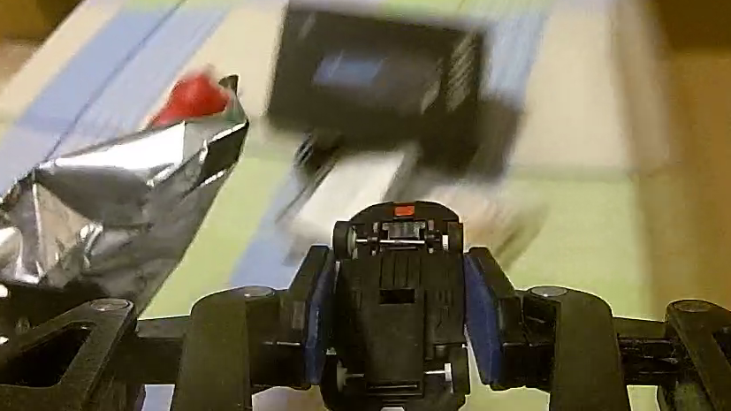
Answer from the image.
Question: 0.06m of clearance, enough for the black box at (368, 81)? (yes/no)
Answer: no

Question: What's the camera depth reading for the black box at (368, 81) (metres)?
Answer: approx. 0.381m

